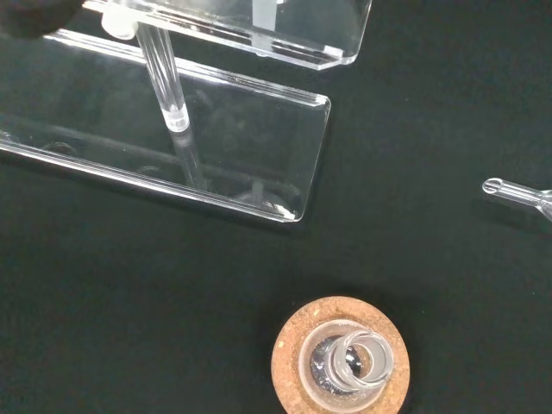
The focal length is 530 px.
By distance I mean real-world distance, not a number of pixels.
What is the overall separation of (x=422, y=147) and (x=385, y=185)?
0.040 meters

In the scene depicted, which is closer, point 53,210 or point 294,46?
point 294,46

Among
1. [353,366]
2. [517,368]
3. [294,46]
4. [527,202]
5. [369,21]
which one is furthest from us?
[369,21]

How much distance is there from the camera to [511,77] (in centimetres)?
39.4

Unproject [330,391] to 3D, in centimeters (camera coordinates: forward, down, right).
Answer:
(29.2, 10.1, 2.9)

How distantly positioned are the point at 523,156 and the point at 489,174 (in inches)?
1.18

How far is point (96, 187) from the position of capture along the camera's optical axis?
351 mm

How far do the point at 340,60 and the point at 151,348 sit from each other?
0.216 meters

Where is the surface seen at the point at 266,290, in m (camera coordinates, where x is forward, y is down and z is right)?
(0.336, 0.053, -0.008)

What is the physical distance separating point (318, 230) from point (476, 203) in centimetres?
11.1

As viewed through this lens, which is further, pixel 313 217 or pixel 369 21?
pixel 369 21

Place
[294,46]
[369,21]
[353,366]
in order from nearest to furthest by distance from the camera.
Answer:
[294,46]
[353,366]
[369,21]

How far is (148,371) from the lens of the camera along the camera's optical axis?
1.043 feet

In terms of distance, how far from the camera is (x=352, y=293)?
339mm

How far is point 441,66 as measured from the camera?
0.393 m

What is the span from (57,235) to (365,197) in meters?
0.203

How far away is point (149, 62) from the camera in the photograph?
0.291 metres

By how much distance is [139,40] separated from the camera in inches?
10.74

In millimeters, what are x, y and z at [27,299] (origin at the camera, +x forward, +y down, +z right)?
(327, 56, -154)

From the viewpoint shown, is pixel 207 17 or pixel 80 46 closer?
pixel 207 17

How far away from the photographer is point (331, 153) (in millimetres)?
368

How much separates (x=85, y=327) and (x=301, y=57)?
22.3cm

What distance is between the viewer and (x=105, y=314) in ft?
1.072
